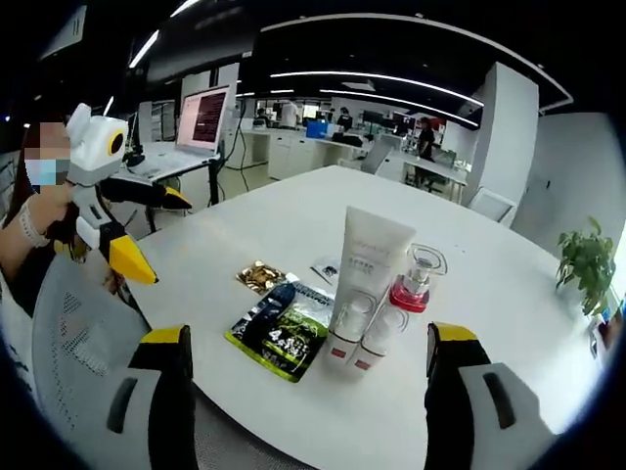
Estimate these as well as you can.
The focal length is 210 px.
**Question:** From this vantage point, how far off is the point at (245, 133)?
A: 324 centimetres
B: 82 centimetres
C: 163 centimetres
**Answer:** A: 324 centimetres

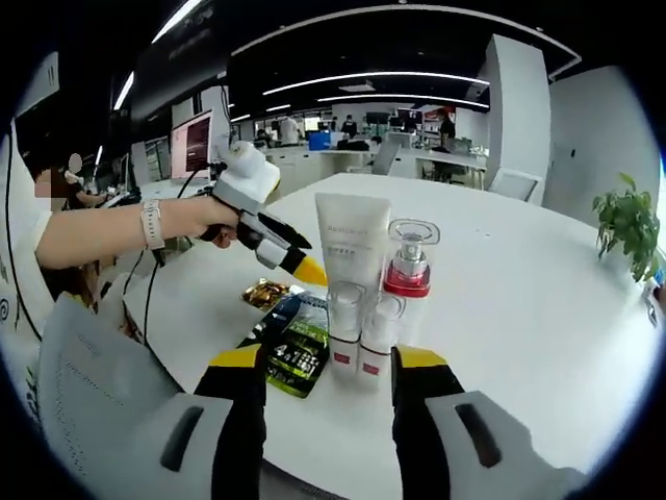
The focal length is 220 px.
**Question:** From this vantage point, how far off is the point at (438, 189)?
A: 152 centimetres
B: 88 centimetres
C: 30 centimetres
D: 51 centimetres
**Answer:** B: 88 centimetres

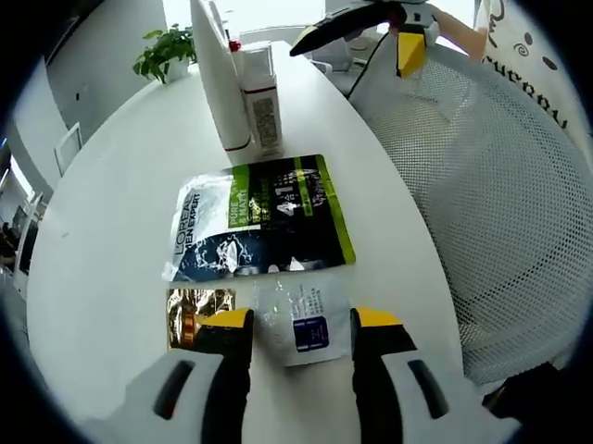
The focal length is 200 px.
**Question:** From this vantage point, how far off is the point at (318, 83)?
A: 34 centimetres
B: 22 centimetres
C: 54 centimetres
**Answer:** A: 34 centimetres

